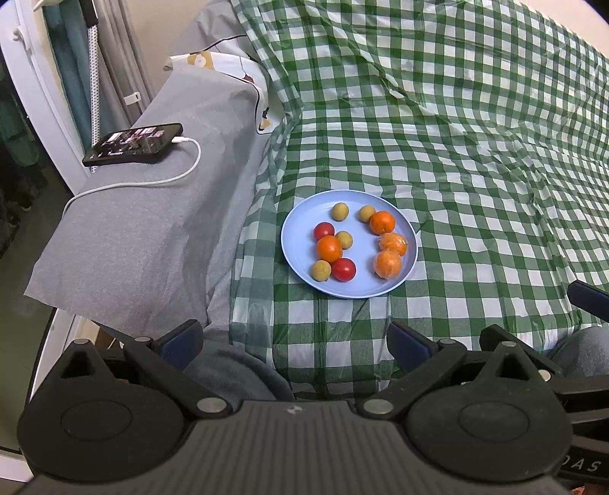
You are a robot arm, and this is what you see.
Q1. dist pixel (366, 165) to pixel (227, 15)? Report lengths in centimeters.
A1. 50.0 cm

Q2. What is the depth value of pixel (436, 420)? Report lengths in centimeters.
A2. 5.0 cm

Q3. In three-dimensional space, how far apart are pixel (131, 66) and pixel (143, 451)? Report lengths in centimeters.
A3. 106.4 cm

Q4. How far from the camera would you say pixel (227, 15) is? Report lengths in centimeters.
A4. 48.3 cm

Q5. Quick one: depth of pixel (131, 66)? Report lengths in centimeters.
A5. 67.6 cm

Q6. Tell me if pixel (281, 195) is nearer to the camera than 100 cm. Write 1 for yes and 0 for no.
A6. 1

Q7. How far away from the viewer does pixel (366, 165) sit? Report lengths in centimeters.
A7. 52.2 cm

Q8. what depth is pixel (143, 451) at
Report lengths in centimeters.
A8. 3.9 cm

